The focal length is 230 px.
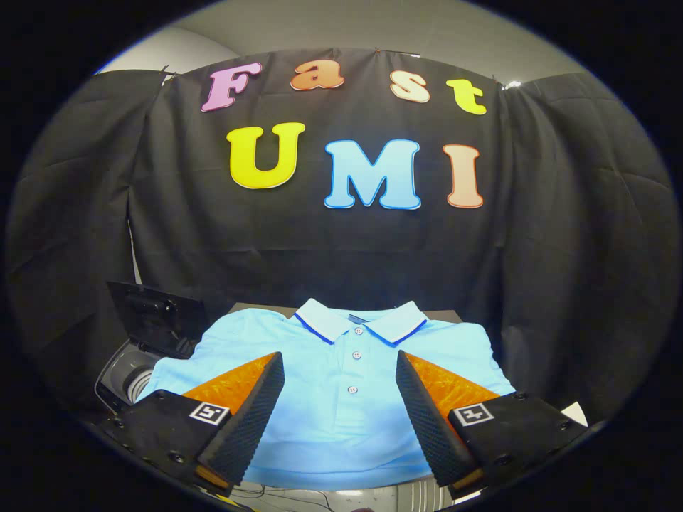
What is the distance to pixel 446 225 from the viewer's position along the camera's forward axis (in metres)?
0.80

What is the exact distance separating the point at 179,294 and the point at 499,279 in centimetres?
136.2

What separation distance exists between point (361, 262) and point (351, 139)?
544 millimetres

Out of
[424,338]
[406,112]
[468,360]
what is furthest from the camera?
[406,112]

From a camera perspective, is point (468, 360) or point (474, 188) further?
point (474, 188)

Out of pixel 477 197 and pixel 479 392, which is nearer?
pixel 479 392

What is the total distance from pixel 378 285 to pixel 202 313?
66.9cm

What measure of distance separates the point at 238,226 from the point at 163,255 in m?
0.38

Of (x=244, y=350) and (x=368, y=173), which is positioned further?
(x=368, y=173)

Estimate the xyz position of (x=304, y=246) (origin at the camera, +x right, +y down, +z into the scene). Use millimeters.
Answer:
(-143, -43, 883)

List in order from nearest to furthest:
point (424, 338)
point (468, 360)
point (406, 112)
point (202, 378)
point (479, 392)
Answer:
point (479, 392), point (202, 378), point (468, 360), point (424, 338), point (406, 112)

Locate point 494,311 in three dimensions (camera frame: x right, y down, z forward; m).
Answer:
(0.649, 0.266, 0.812)

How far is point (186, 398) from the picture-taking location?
0.206 ft

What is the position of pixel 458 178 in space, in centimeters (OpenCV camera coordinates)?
(43.0, -33.7, 74.3)

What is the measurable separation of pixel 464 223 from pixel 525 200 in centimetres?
27.3

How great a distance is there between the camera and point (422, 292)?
0.88 meters

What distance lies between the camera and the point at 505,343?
689 millimetres

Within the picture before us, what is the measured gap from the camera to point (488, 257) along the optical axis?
0.79 m

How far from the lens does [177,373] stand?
15.8 cm

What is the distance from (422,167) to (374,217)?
0.28m

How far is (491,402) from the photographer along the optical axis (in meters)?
0.06

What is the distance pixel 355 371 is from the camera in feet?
0.67

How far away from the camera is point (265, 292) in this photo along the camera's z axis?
92.5 cm
